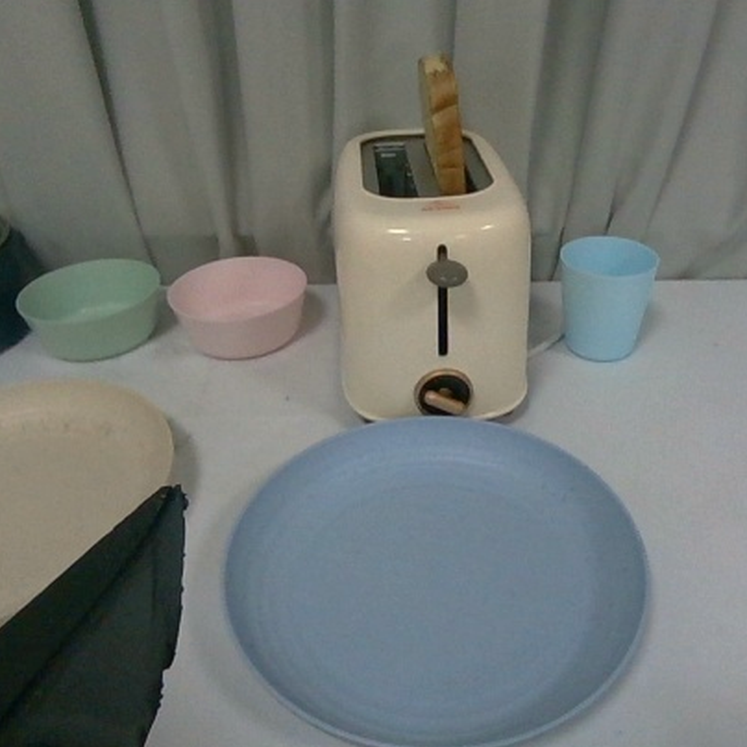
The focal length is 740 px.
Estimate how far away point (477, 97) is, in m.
0.607
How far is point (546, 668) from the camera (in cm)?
35.8
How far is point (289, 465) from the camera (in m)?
0.458
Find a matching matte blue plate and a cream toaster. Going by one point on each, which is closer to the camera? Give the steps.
Matching matte blue plate: at (433, 579), depth ≈ 40.8 cm
Cream toaster: at (433, 289), depth ≈ 46.5 cm
Compare the depths: 40.8 < 46.5
Closer: matching matte blue plate
